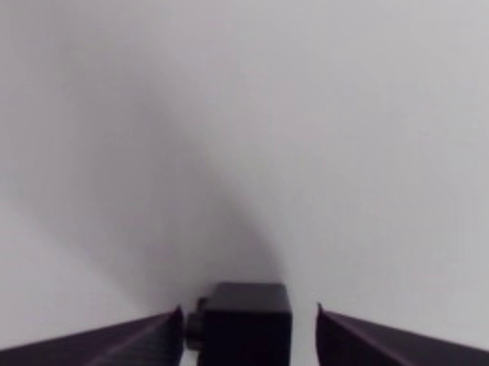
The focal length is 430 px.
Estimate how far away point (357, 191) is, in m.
0.120
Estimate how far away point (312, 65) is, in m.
0.120
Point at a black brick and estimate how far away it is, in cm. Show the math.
Pixel: (244, 363)
Edge pixels: (197, 360), (289, 360)
Size in the image = 289 - 197 = 92 px
True size ≈ 2.1 cm
Distance from the camera = focal length × true size / size in the image = 430 × 2.1 / 92 = 9.8 cm
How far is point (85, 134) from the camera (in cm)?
12.2
